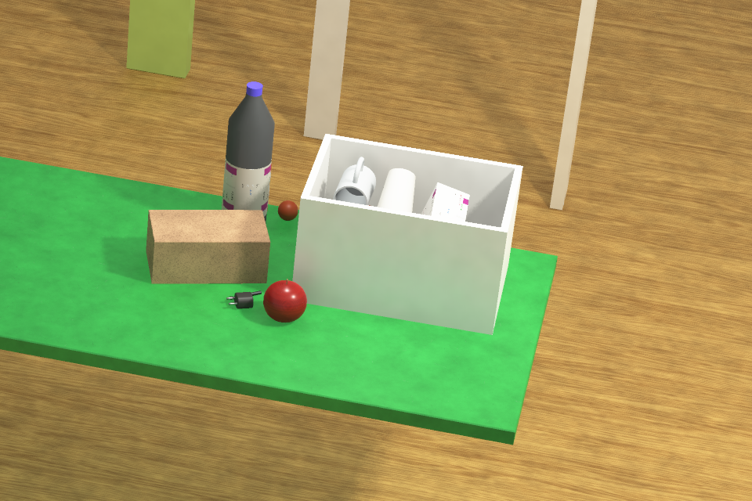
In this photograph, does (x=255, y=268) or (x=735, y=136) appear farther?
(x=735, y=136)

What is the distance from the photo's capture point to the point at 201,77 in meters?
6.785

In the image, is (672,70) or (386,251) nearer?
(386,251)

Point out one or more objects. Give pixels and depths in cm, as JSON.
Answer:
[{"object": "bottle", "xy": [248, 153], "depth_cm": 476.1}, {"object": "plug", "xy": [242, 300], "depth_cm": 462.6}]

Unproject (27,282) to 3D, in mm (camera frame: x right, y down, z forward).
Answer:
(-641, 60, 4643)

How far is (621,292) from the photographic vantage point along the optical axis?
19.802ft

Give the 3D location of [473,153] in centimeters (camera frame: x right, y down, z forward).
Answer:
(25.4, -25.4, 657.0)

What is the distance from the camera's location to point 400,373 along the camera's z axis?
4505 mm

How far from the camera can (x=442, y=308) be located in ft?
15.214

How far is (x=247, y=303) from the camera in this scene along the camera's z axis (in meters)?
4.629

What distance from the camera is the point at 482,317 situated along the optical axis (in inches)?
182.39

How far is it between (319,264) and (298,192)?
1678mm

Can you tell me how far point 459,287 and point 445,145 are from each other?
6.603 ft

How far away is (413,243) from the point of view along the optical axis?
15.022ft

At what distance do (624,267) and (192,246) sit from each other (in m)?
1.761

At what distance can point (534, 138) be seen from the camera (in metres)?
6.673

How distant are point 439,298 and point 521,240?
62.82 inches

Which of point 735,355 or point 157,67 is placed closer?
point 735,355
